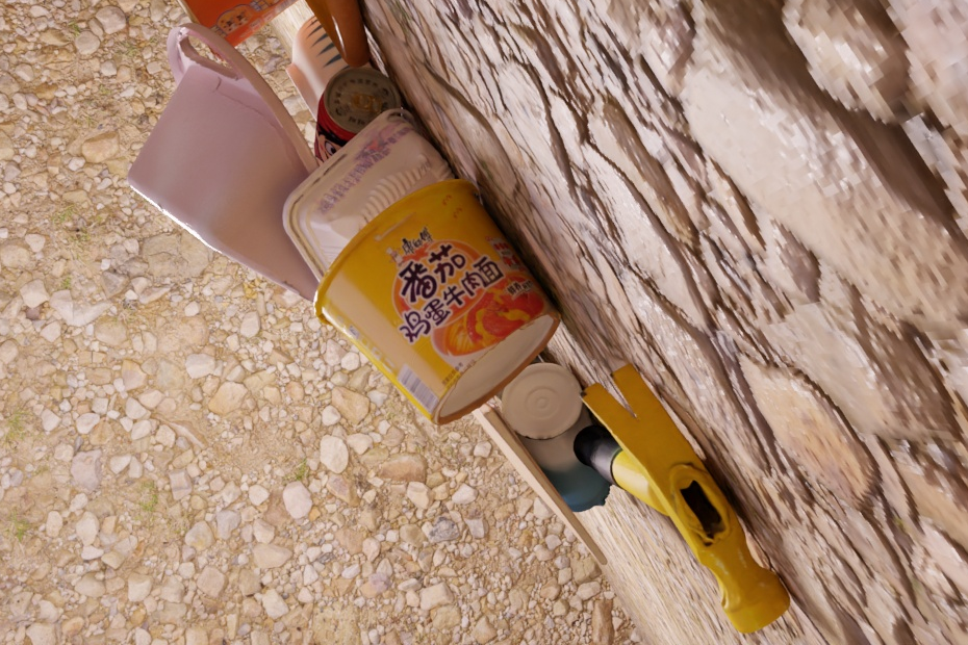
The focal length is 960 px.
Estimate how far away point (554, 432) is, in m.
0.781
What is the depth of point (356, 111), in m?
0.748
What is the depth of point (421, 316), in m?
0.571
